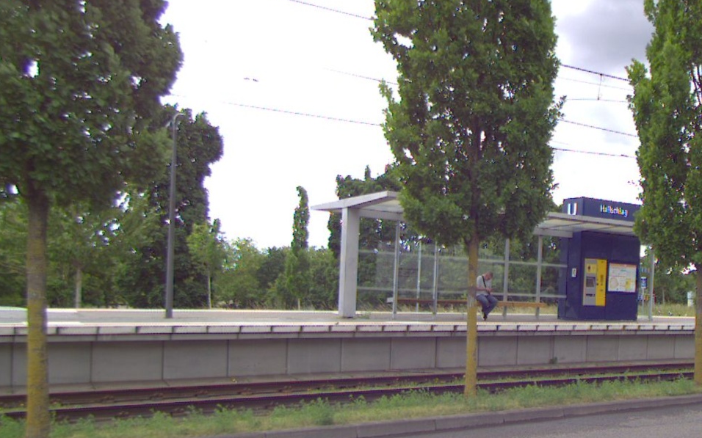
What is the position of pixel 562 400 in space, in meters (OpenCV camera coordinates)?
(2.76, 2.26, 9.01)

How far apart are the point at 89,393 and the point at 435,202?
6494 mm

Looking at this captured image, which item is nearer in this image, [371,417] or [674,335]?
[371,417]

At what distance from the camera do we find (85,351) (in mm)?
13472

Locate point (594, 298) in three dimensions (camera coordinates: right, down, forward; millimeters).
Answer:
(7369, 2271, 21029)

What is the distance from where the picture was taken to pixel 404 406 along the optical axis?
332 inches

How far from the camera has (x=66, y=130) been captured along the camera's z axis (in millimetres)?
7381

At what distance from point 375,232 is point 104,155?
40.0 m

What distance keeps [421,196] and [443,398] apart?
2880 millimetres

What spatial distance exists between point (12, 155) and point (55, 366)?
688cm

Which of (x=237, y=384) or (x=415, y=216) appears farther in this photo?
(x=237, y=384)

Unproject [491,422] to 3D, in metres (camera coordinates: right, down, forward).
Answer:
(1.66, 2.31, 8.23)

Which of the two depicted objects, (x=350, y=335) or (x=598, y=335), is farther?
(x=598, y=335)

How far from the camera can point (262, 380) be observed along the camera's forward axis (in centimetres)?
1331

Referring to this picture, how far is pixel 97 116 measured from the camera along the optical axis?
757 cm

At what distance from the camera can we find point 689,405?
935 centimetres

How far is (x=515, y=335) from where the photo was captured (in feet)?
57.7

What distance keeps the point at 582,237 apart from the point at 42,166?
16.7m

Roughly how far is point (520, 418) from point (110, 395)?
23.1ft

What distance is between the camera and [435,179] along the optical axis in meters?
9.99

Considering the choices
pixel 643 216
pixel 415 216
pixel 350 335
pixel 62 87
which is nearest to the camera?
pixel 62 87

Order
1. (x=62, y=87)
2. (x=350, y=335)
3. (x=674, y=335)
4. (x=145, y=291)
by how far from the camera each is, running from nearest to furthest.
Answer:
(x=62, y=87) < (x=350, y=335) < (x=674, y=335) < (x=145, y=291)

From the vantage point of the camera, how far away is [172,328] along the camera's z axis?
13.4m
